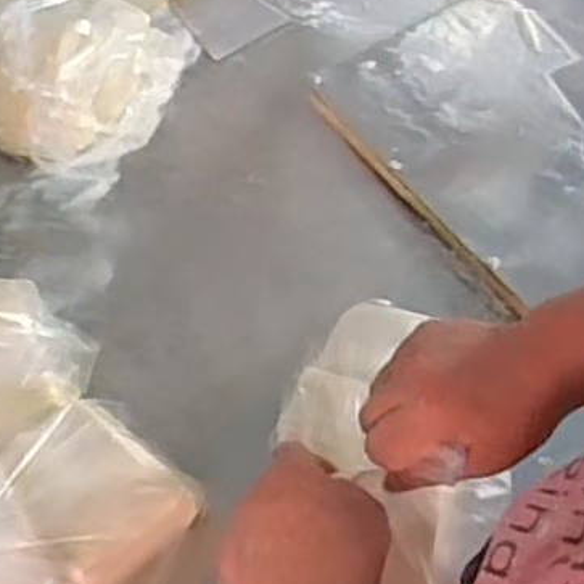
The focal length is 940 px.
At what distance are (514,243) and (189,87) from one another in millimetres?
343

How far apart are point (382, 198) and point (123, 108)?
0.820ft

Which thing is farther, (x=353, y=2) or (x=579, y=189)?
(x=353, y=2)

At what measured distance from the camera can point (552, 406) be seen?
0.477m

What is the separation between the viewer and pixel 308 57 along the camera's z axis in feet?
2.902

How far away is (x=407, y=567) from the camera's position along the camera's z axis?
52.5 centimetres

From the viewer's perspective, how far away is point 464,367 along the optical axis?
0.488 m

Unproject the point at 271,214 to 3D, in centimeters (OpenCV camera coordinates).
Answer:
(-1.6, -6.6, 78.9)

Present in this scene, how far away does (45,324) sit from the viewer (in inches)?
26.06

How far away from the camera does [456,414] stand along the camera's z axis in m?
0.479

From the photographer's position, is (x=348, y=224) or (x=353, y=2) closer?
(x=348, y=224)

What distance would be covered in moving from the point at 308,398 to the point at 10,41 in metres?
0.413

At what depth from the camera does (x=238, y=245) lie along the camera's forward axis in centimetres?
77.3

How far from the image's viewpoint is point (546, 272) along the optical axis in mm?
721

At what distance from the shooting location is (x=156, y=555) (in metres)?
0.577

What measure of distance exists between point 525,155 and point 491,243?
3.86 inches

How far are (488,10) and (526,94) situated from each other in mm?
121

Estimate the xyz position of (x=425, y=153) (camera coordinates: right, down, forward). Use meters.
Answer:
(0.115, -0.119, 0.791)

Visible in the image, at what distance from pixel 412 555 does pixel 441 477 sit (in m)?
0.065

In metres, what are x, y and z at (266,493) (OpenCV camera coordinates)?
(-0.012, 0.098, 0.483)
